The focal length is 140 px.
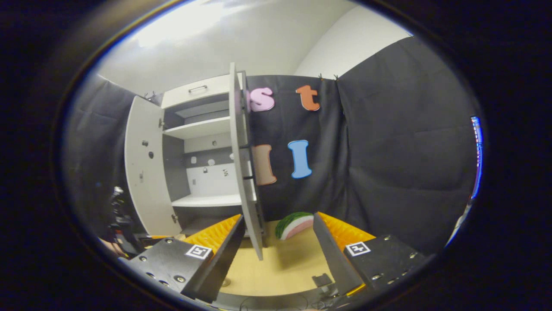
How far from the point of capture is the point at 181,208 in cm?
63.9

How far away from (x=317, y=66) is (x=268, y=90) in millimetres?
1194

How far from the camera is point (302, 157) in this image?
3.323 feet

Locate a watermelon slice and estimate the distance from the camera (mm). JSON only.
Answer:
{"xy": [293, 224], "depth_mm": 733}

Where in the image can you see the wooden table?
[284,267]

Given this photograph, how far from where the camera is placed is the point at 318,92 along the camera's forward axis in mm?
1058

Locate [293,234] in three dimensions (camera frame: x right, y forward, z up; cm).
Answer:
(10.1, 74.2, -53.6)

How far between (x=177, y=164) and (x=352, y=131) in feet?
4.291

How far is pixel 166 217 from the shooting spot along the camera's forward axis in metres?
0.471

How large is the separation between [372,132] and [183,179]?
1.350m

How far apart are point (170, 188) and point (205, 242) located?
73.5 cm

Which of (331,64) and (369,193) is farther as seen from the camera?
(331,64)

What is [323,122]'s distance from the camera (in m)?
1.053

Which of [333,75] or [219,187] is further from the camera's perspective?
[333,75]

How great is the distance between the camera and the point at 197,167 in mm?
801

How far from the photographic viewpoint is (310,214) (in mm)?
839

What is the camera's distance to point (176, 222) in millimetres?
539

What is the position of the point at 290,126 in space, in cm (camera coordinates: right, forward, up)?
(10.5, 100.2, 27.1)

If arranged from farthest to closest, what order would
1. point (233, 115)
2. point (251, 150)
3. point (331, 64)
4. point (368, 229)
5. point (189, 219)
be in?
point (331, 64)
point (368, 229)
point (189, 219)
point (251, 150)
point (233, 115)
